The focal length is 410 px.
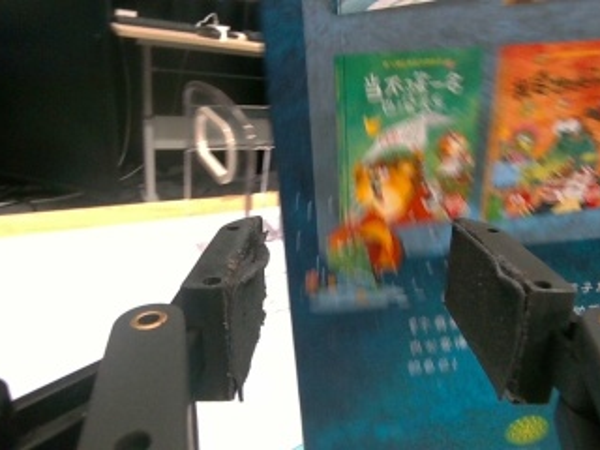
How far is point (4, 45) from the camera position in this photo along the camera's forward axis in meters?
1.461

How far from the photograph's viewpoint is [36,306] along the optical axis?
0.959 ft

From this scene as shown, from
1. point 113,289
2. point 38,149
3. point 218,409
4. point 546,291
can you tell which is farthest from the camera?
point 38,149

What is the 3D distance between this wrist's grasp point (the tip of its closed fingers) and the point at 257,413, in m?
0.165

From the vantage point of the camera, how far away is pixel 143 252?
1.213 feet

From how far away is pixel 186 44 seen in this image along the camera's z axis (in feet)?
4.419

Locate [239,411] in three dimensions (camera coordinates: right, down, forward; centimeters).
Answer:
(-3.5, 10.8, 23.6)

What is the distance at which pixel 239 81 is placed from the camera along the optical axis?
1909 mm

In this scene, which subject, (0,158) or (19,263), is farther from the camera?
(0,158)

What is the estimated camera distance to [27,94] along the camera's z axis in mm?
1521

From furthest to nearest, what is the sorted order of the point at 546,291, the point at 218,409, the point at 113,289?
the point at 113,289 → the point at 218,409 → the point at 546,291

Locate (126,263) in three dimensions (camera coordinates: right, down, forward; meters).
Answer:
(-0.147, 0.033, 0.351)

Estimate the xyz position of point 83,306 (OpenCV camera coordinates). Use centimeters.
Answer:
(-15.5, 5.9, 29.8)

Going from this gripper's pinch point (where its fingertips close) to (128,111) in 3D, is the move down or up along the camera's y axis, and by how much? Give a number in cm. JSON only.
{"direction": "up", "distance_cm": 48.8}

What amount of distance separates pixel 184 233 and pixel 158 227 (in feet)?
0.091

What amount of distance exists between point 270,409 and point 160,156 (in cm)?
199.2

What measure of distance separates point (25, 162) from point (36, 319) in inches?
65.91

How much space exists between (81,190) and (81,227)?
1432 mm

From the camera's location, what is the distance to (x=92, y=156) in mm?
1571

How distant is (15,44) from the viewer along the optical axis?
1.448 meters

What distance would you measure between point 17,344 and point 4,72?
164.9cm

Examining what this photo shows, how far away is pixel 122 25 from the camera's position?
1337 millimetres

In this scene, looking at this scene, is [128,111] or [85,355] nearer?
[85,355]

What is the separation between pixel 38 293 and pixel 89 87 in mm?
1370

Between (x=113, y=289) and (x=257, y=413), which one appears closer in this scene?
(x=257, y=413)

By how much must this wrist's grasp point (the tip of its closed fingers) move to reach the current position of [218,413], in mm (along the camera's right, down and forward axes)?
(-61, 100, 121)

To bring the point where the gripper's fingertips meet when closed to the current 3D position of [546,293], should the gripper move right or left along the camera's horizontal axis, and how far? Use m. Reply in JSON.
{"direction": "right", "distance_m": 0.026}
